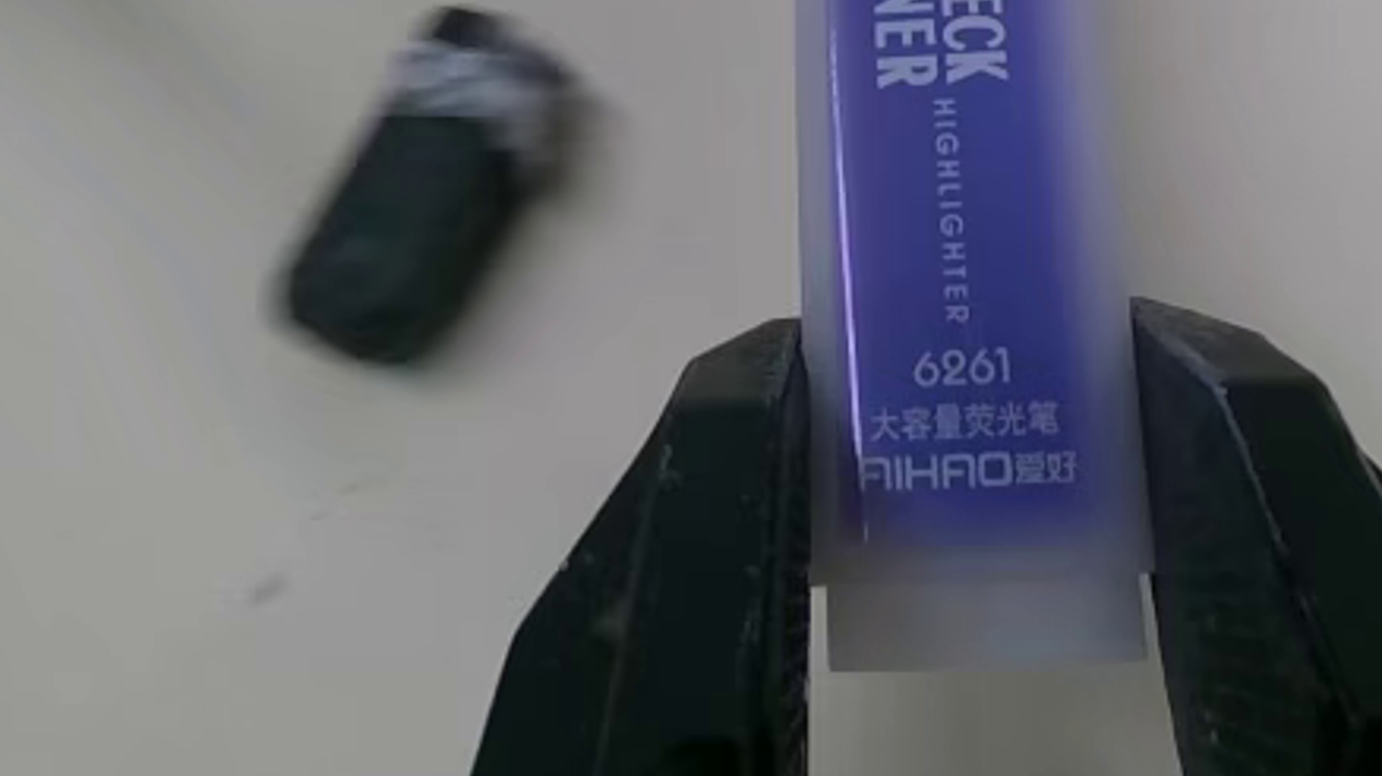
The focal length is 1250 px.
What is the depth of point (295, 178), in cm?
15.5
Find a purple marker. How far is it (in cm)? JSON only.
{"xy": [976, 462], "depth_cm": 8.8}
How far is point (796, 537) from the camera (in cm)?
8.0
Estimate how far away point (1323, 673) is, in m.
0.060
